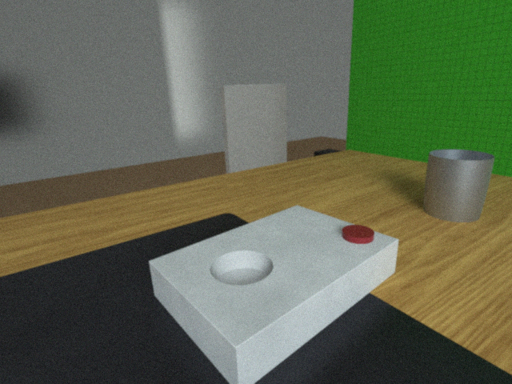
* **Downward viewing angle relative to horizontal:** 18 deg
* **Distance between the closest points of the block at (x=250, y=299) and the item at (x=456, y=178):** 0.161 metres
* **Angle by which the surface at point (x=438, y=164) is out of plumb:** 0 deg
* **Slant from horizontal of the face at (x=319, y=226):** 0 deg
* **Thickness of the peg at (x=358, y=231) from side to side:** 0.029 metres
